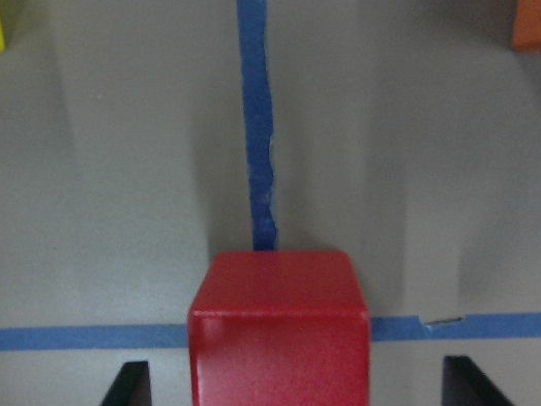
(1) Say how far the red block @ (278,345) is from the spot at (398,196).
Solution: Roughly 0.07 m in a straight line.
(2) What is the distance between the camera and the red block @ (278,345)?
Solution: Looks like 0.13 m.
(3) camera to the spot at (189,186) distance pls
Solution: 0.17 m from the camera.
(4) how far away is the spot at (494,23) from the camera in this shot
Solution: Around 0.15 m.
(5) Estimate the distance between the camera and the spot at (224,127).
Solution: Approximately 0.17 m.
(6) Figure out whether the spot at (540,250) or the spot at (332,282) is nearer the camera.
Solution: The nearer one is the spot at (332,282).
